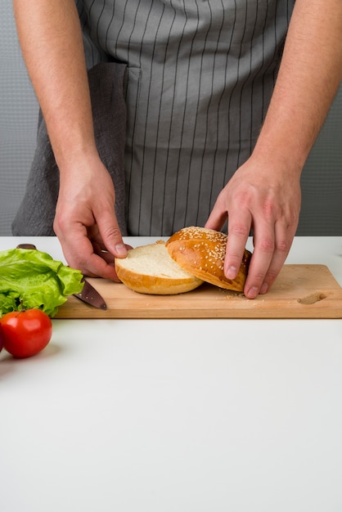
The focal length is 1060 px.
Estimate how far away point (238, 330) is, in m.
1.239
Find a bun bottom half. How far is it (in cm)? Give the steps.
Pixel: (154, 271)
Opposite edges: (115, 260), (200, 285)
Size in the image = sqrt((200 - 115)^2 + (285 - 260)^2) = 89 px
Actual size: about 10.8 cm
Depth = focal length * actual size / size in the image = 1060 * 10.8 / 89 = 128.6 cm
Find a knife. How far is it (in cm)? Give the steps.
Pixel: (86, 290)
Opposite edges: (19, 244), (106, 308)
Size in the image = sqrt((106 - 19)^2 + (308 - 244)^2) = 108 px
Actual size: about 13.1 cm
Depth = focal length * actual size / size in the image = 1060 * 13.1 / 108 = 128.6 cm
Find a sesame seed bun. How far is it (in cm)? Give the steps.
Pixel: (205, 256)
Opposite edges: (173, 235), (245, 281)
Size in the image = sqrt((245 - 173)^2 + (281 - 235)^2) = 85 px
Actual size: about 10.6 cm
Depth = focal length * actual size / size in the image = 1060 * 10.6 / 85 = 132.2 cm
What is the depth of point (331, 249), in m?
1.546
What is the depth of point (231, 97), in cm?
165.2
